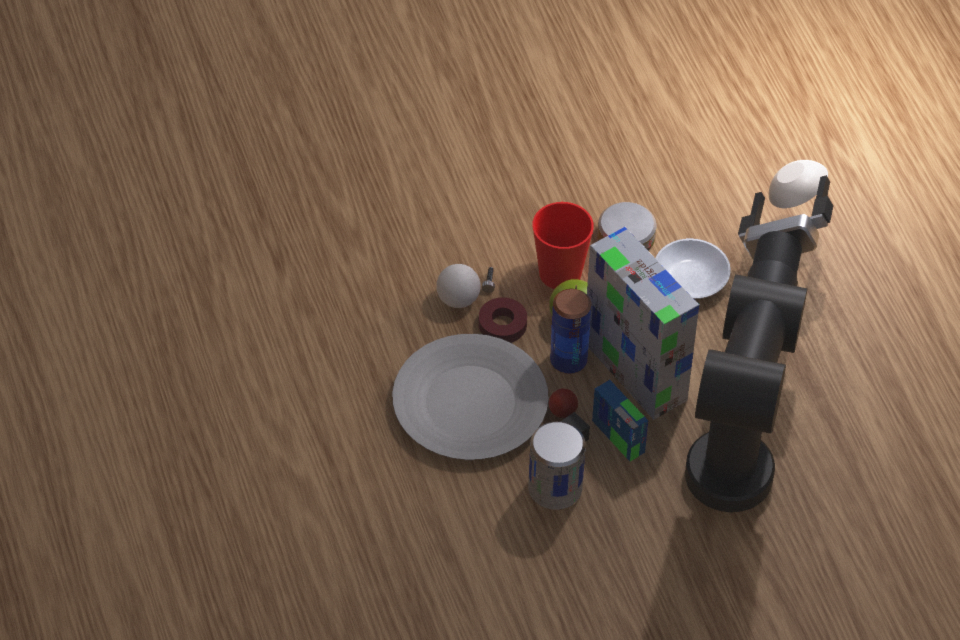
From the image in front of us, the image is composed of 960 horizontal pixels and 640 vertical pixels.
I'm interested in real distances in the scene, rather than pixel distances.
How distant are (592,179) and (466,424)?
49.2 centimetres

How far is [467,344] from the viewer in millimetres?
3779

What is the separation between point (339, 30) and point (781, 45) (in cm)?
69.1

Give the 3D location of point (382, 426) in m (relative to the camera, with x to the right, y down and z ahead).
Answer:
(-0.135, 0.148, 3.708)

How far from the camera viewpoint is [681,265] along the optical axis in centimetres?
388.6

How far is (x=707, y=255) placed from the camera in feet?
12.755

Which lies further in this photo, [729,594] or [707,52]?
[707,52]

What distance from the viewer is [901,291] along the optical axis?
12.683 ft

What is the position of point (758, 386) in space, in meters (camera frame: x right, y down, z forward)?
(0.355, 0.085, 3.405)

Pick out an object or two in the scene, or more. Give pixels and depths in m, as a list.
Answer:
- bowl [796, 183]: 3.818 m

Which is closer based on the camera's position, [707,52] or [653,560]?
[653,560]

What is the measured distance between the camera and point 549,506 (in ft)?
11.863

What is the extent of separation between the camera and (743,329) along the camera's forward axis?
3541mm

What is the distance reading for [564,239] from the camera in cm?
386.7

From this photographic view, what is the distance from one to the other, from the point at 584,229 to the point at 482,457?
0.390 meters

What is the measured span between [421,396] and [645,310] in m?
0.361

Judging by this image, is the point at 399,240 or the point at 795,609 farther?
the point at 399,240

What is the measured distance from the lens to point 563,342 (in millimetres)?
3708
